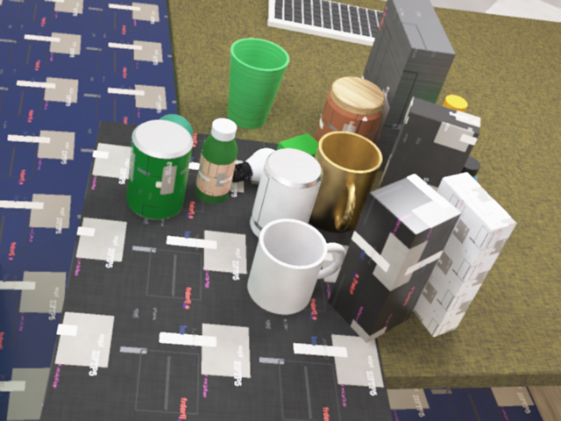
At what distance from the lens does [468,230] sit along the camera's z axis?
818 millimetres

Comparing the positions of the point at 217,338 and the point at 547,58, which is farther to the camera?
the point at 547,58

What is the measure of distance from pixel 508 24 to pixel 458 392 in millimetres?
958

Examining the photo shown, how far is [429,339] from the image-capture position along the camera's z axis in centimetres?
90.4

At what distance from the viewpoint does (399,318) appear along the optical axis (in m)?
0.897

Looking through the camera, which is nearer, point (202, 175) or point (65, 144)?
point (202, 175)

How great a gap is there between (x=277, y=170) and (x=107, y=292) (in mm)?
247

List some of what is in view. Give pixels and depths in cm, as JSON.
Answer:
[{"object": "mug", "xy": [285, 280], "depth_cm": 84.5}, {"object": "cup", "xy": [254, 82], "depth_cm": 107.7}]

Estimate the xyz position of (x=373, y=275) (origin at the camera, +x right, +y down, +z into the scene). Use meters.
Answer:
(0.104, 0.073, 0.831)

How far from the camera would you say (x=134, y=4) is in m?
3.136

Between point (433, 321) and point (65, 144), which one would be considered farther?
point (65, 144)

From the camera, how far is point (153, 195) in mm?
924

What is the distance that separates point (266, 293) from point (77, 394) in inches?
9.40

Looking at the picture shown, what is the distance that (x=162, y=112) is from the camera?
261.9cm

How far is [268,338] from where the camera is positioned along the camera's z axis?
2.804 ft

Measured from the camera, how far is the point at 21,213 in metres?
2.127

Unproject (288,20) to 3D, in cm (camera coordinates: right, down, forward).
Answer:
(1.6, -35.7, 139.8)

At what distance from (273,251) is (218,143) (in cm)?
15.5
